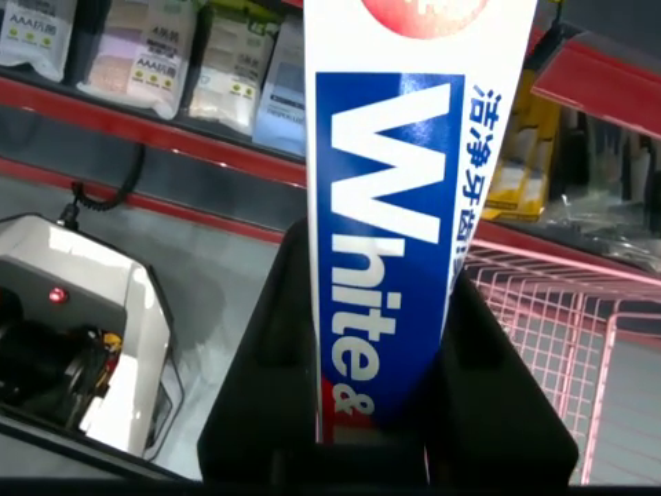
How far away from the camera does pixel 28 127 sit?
96.5 centimetres

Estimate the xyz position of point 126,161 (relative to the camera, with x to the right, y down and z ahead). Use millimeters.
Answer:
(-462, -194, 1004)

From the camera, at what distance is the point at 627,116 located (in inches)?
13.67

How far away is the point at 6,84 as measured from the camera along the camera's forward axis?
1.983 feet

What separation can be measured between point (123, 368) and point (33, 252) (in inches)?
11.06

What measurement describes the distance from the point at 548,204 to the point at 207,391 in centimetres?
86.6

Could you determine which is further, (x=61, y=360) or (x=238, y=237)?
(x=238, y=237)

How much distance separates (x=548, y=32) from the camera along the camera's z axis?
0.997ft

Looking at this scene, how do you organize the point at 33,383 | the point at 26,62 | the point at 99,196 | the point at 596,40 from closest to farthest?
the point at 596,40
the point at 26,62
the point at 33,383
the point at 99,196

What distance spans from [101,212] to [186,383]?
1.496 ft

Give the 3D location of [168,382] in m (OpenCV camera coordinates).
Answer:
(-0.337, 0.280, 0.930)

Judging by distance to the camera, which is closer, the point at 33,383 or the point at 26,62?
the point at 26,62

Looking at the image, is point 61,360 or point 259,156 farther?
point 61,360

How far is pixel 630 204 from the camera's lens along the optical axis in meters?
0.733

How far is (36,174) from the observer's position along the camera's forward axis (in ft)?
3.209

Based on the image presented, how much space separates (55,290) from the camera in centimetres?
85.8

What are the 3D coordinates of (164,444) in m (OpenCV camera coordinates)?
(-0.401, 0.474, 1.076)

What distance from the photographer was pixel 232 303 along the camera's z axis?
43.65 inches

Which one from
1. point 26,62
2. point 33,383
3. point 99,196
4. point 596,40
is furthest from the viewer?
point 99,196

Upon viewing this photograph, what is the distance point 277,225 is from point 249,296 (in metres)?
0.198

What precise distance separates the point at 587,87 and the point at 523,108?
0.416 meters

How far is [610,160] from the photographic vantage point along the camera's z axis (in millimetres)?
741

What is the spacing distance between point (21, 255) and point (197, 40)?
540 millimetres
